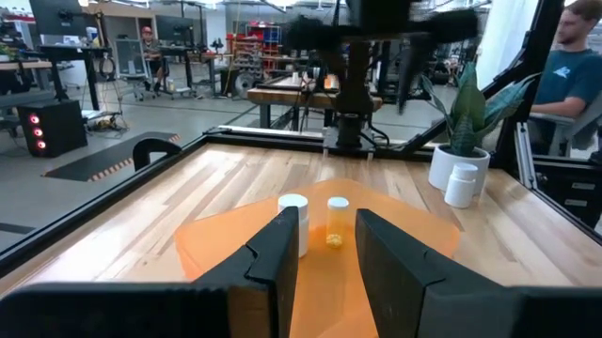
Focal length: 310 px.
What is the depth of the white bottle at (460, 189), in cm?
53.5
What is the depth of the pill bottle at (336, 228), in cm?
42.5
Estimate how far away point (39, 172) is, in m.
2.701
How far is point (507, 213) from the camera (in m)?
0.516
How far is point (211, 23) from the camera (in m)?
4.611
